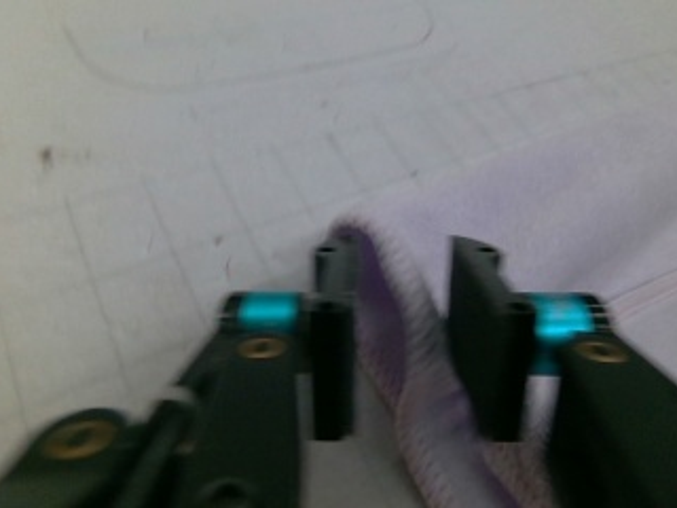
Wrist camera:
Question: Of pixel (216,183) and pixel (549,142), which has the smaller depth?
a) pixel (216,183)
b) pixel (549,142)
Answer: a)

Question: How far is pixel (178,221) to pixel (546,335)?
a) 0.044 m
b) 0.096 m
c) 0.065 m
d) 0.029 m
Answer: b)

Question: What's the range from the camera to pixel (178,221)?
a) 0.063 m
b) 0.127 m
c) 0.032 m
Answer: b)

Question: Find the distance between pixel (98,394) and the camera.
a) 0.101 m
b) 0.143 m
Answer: a)

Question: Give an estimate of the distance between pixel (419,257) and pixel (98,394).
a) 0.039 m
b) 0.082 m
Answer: b)

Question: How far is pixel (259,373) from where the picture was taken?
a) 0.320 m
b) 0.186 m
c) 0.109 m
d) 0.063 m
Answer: d)

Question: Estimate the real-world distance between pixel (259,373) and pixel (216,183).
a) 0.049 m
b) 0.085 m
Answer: b)

